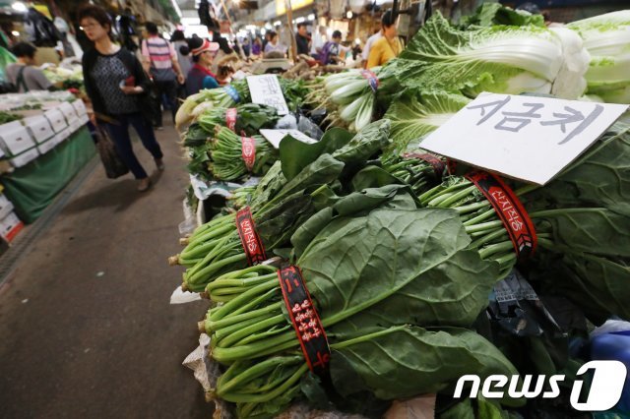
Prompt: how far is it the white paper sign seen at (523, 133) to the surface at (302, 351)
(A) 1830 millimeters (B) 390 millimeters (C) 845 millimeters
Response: (B) 390 millimeters

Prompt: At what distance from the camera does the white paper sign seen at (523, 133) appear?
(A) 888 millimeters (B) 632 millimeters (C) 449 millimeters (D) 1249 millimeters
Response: (C) 449 millimeters

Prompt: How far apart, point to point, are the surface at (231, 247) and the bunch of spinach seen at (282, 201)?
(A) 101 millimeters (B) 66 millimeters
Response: (A) 101 millimeters

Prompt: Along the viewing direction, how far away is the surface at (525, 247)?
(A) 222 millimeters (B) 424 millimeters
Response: (B) 424 millimeters

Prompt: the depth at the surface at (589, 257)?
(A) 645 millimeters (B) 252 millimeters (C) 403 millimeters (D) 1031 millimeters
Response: (C) 403 millimeters

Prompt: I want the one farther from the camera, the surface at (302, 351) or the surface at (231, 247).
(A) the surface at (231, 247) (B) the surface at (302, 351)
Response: (A) the surface at (231, 247)

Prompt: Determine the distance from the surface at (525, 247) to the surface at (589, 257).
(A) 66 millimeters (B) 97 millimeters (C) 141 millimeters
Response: (A) 66 millimeters

